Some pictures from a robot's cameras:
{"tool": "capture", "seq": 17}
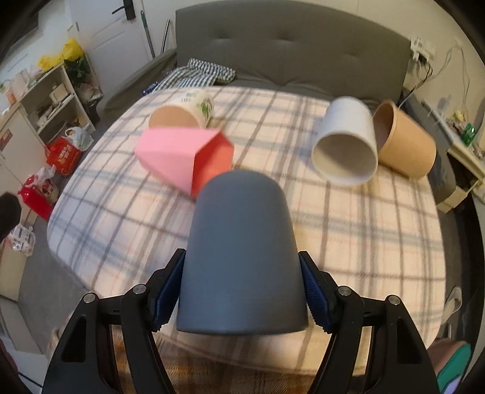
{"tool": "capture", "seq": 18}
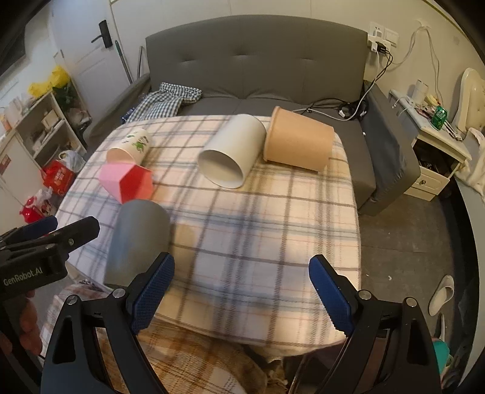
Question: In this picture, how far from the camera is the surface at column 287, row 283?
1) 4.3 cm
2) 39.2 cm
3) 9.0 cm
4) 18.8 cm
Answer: 4

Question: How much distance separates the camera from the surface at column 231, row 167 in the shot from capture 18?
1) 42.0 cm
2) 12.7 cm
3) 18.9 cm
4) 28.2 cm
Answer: 4

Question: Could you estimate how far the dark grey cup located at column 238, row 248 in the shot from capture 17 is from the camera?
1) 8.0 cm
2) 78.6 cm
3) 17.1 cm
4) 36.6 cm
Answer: 1

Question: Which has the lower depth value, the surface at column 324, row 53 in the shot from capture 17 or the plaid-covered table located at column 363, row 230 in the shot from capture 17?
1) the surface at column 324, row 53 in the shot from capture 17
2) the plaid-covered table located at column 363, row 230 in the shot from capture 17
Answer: 2

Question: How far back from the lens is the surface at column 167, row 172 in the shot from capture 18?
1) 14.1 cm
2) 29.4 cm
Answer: 2

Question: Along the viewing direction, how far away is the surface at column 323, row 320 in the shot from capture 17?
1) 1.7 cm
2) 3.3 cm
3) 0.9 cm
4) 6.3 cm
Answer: 4

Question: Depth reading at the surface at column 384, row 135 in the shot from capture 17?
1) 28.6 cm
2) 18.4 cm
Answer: 2

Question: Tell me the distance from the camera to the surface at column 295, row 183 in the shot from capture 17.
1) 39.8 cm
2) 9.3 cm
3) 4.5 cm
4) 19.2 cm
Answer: 4

